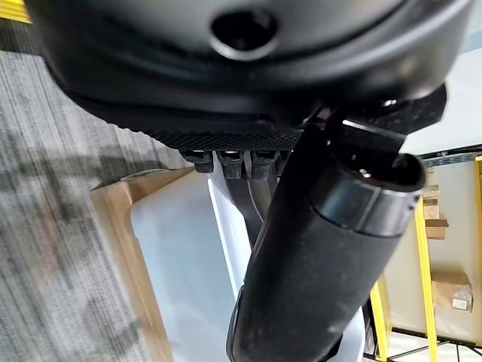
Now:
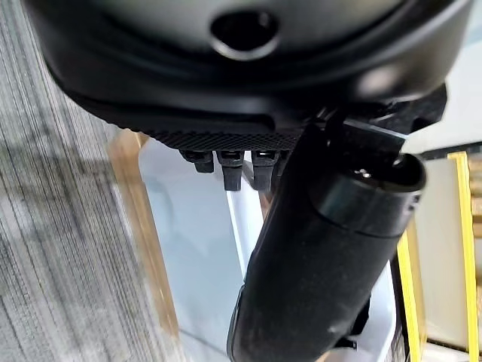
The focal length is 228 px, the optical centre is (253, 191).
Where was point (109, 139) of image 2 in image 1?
[93, 187]
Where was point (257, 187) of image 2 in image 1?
hidden
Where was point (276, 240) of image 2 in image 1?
on the gripper
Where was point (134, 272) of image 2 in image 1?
[123, 312]
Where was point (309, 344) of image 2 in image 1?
on the gripper
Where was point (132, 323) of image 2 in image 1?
[124, 360]
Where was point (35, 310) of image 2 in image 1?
out of view
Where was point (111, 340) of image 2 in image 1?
out of view
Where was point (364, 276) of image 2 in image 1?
on the gripper
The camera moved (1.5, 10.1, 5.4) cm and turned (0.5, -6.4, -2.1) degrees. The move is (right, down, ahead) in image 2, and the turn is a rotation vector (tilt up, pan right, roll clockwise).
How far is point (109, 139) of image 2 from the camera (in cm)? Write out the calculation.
In image 1: (93, 187)
Lens distortion: small
Corrected for the turn = (93, 187) rotated by (-0.5, 6.4, 2.1) degrees = (129, 184)
Disparity in y = 184 - 139 = 45 px
Pixels from centre = 184 - 191 = -7 px
Depth = (focal length * move down - pixels from centre * move ahead) / disparity = (228 * 10.1 - (-7) * 5.4) / 45 = (2302.8 - (-37.8)) / 45 = 2340.6 / 45 = 52.0 cm
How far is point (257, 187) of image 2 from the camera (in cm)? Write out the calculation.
In image 1: hidden, so can't triangulate
Estimated depth ≈ 18.5 cm
